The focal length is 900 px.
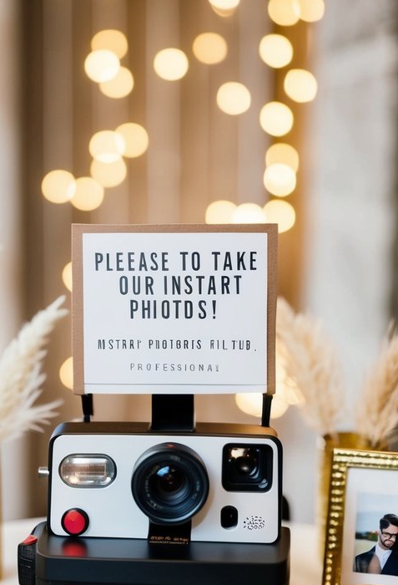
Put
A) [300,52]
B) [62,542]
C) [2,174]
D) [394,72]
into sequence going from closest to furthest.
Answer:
1. [62,542]
2. [394,72]
3. [300,52]
4. [2,174]

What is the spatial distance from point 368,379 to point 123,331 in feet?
1.18

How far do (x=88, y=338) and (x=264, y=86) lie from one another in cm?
147

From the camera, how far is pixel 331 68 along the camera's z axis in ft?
6.80

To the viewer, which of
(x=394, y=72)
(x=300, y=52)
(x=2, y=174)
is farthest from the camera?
(x=2, y=174)

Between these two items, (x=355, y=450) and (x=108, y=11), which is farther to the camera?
(x=108, y=11)

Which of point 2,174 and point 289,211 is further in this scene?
point 2,174

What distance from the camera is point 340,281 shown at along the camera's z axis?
2.06 m

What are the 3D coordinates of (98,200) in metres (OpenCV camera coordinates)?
(-0.30, -0.27, 2.69)

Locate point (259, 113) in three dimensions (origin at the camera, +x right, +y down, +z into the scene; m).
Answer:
(0.16, -0.47, 2.39)

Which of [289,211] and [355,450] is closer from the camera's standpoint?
[355,450]

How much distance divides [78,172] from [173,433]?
71.1 inches

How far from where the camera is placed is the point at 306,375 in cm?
123

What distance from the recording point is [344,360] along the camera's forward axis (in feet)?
6.67

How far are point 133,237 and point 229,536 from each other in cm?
36

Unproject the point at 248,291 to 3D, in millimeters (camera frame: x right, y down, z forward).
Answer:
(58, -1, 1064)

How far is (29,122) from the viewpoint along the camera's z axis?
2.82 m

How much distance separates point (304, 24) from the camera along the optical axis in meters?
2.31

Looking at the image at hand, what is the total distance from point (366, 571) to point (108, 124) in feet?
6.00

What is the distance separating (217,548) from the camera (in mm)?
982

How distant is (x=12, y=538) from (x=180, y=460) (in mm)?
492

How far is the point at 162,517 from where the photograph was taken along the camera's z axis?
3.25 ft

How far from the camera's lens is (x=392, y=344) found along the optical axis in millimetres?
1205
